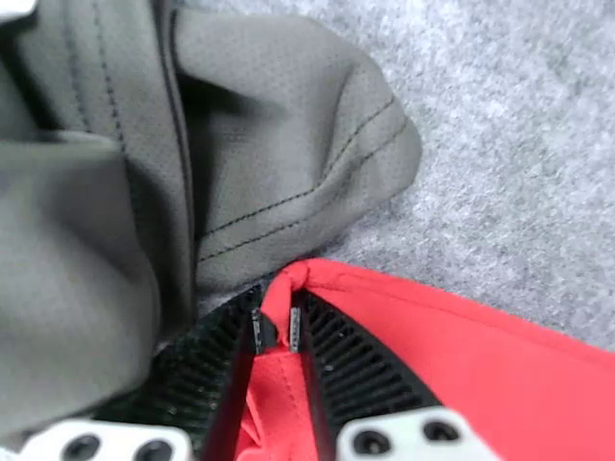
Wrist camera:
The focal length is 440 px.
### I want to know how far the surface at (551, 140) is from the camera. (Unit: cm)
11 cm

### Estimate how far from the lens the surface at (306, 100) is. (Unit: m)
0.09 m

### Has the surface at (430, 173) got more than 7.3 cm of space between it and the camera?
Yep

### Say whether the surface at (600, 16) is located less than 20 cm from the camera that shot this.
Yep

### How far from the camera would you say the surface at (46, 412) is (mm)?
62 mm

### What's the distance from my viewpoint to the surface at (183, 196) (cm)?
9 cm

